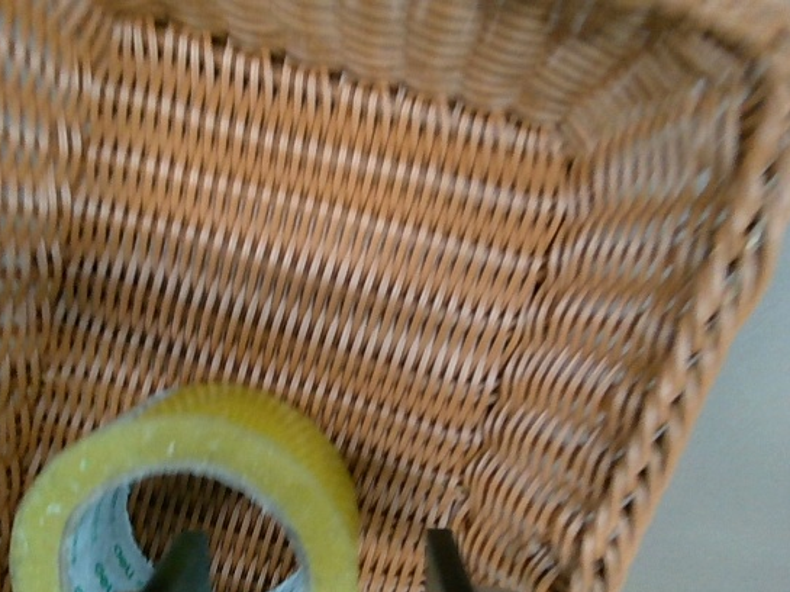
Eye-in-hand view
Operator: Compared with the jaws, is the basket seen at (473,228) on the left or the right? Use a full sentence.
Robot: With respect to the fingers, the basket is located on the right.
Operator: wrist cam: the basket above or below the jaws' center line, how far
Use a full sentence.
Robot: Viewed through the wrist-mounted camera, the basket is displaced vertically from the gripper's boresight by 3.9 inches up.
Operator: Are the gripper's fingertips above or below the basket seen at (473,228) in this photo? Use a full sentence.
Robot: The gripper's fingertips appear below the basket seen at (473,228) in the photo.
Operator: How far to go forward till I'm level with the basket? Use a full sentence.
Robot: Moving straight along its axis, the tool tip reaches the level of the basket after 1.9 inches.
